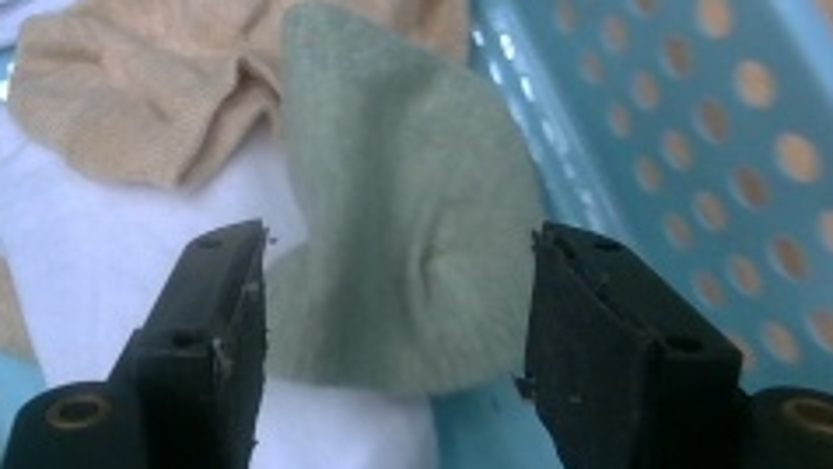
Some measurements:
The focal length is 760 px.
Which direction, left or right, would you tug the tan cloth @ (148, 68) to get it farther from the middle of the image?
Left
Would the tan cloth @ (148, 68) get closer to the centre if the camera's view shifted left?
Yes
